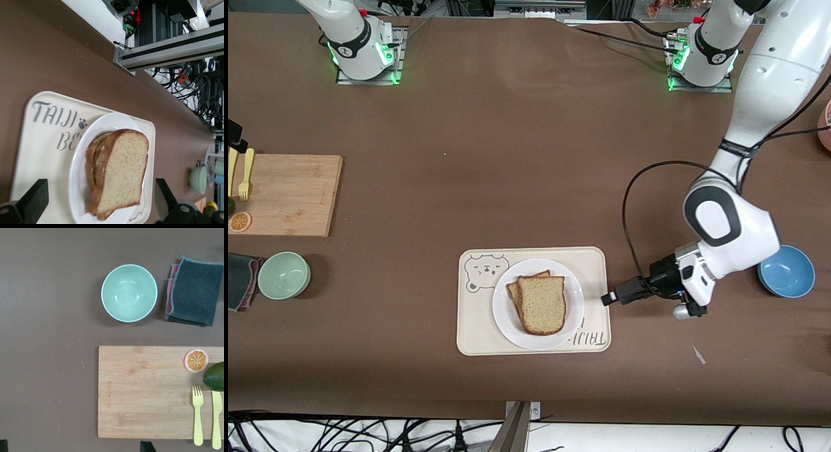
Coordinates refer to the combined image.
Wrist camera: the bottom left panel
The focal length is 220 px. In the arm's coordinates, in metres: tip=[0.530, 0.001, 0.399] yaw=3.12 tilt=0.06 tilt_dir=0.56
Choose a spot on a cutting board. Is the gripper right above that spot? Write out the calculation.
Cutting board: at (164, 393)
Spot straight below the gripper: (93, 365)
Error right in the picture ≈ 0.176 m
Error up in the picture ≈ -0.071 m
Picture right, in the arm's axes = (cos(yaw), sin(yaw)) = (cos(3.12), sin(3.12)) = (-1.000, 0.022)
Picture up, in the arm's axes = (-sin(yaw), cos(yaw)) = (-0.022, -1.000)
Move = error right × picture right + error up × picture up = 0.176 × (-1.000, 0.022) + (-0.071) × (-0.022, -1.000) = (-0.174, 0.075) m
New position = tip + move = (0.530, 0.001) + (-0.174, 0.075) = (0.356, 0.076) m
Distance to move = √((-0.174)² + 0.075²) = 0.189 m
Lined up (within 0.02 m)? 0.189 ≥ 0.02, so no
